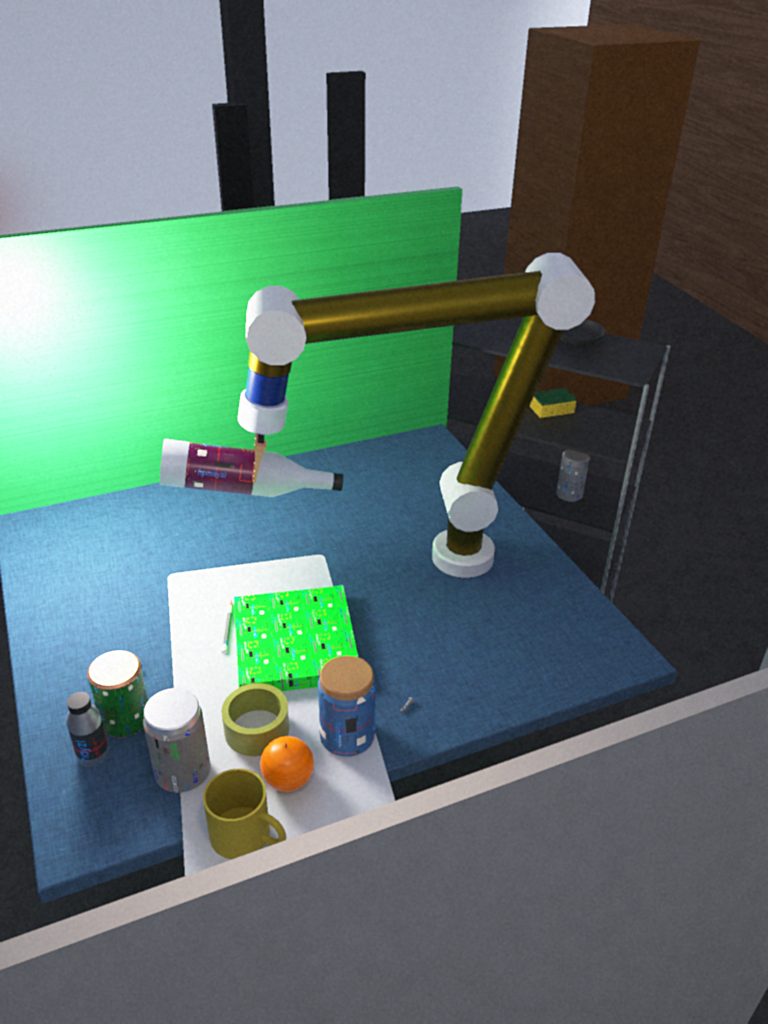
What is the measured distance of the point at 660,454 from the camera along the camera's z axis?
3.514 meters

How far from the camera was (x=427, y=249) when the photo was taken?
5.807 feet

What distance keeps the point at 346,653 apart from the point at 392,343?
2.481 ft

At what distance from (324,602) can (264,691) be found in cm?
23.1

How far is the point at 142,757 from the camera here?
1.249 metres

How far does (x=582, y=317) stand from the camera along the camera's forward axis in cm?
131.4

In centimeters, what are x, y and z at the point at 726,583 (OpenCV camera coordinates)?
(112.6, 23.5, 286.8)

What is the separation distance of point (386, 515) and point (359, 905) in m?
1.048

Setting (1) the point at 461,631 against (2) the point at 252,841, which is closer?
(2) the point at 252,841

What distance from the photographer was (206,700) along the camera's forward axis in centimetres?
133.7

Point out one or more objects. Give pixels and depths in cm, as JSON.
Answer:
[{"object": "jar", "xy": [346, 706], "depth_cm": 118.7}, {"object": "mug", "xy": [235, 803], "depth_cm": 117.3}]

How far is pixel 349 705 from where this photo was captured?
1187 mm

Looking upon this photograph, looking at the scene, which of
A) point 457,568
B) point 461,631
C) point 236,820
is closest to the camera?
point 236,820

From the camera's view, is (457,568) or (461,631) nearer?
(461,631)

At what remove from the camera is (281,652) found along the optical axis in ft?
4.544

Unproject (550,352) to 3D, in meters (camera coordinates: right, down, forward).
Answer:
(0.260, -0.250, 1.364)

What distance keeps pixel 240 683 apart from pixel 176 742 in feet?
0.673

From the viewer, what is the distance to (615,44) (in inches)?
115.91
